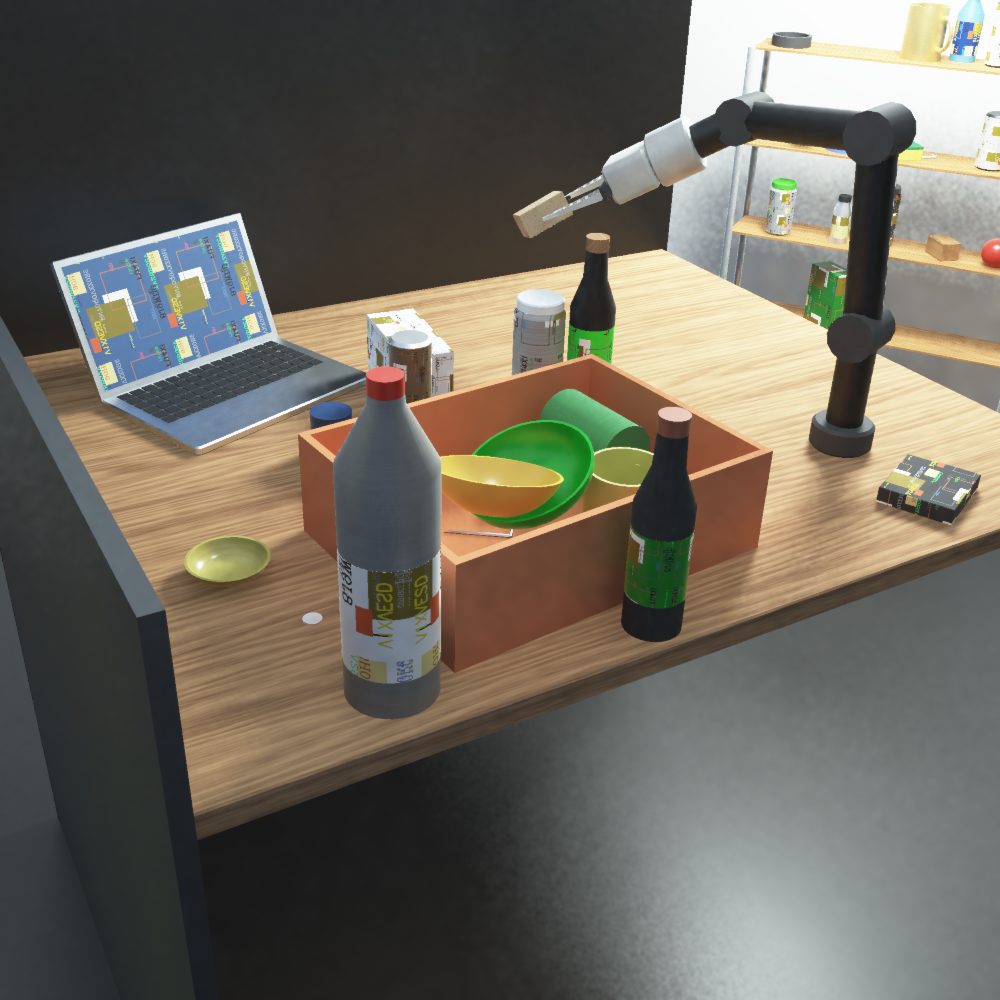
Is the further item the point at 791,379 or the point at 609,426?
the point at 791,379

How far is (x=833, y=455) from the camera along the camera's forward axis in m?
1.500

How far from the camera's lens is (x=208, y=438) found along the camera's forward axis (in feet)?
4.830

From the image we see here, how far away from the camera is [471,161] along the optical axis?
1916 mm

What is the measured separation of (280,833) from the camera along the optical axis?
2.095m

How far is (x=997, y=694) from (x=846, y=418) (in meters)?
1.272

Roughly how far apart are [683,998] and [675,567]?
100.5cm

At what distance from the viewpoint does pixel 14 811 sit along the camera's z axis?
2.123 meters

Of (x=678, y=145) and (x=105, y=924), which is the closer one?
(x=678, y=145)

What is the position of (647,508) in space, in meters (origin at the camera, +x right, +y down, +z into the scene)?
(0.135, 0.008, 1.093)

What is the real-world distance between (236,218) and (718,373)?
725 mm

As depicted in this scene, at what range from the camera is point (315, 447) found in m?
1.229

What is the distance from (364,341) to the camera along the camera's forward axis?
5.844 ft

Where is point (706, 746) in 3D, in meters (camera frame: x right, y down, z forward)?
(0.402, 0.480, 2.321)

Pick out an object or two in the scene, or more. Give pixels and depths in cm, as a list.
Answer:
- jar [538, 330]: 153.6 cm
- laptop [191, 337]: 165.2 cm

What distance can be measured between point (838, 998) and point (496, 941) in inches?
21.06

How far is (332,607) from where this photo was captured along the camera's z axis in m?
1.192

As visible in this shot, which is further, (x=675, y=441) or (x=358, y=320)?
(x=358, y=320)
